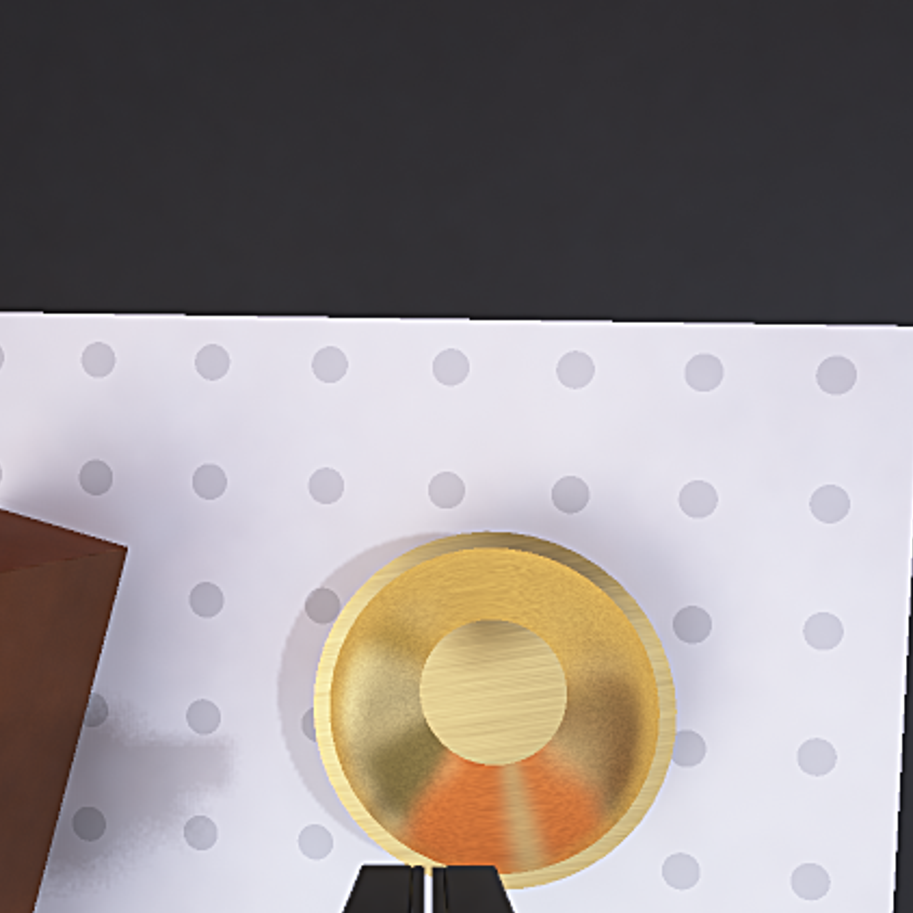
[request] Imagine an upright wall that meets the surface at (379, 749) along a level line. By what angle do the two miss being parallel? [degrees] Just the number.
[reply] 48
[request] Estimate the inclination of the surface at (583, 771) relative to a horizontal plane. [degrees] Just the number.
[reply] 40
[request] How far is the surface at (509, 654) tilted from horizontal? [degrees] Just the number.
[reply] 0
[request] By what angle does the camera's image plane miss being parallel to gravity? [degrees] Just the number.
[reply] 86
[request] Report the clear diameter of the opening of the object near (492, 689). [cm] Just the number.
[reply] 9.1
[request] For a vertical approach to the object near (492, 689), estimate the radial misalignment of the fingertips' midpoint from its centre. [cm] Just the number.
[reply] 1.0
